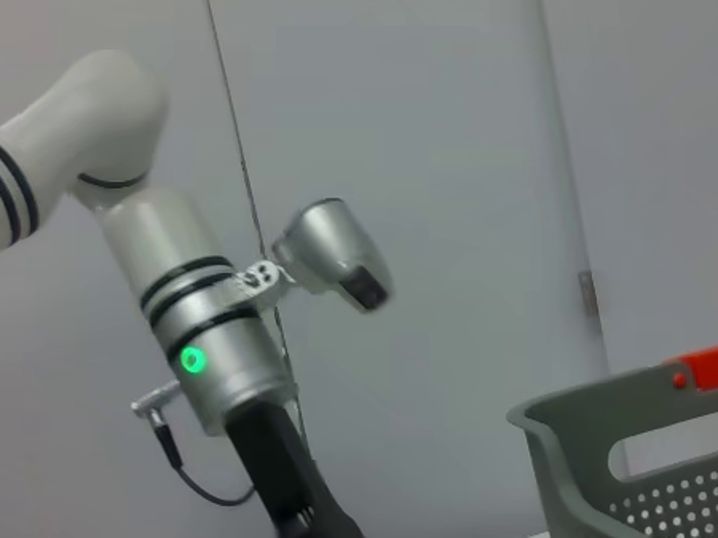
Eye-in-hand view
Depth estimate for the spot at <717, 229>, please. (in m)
0.756 metres
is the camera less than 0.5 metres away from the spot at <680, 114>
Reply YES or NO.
NO
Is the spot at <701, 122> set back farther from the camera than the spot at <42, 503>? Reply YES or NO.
NO
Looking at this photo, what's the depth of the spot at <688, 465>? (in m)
0.591 metres
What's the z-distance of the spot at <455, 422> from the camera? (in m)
0.919 metres
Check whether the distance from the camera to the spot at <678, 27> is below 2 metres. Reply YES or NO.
YES
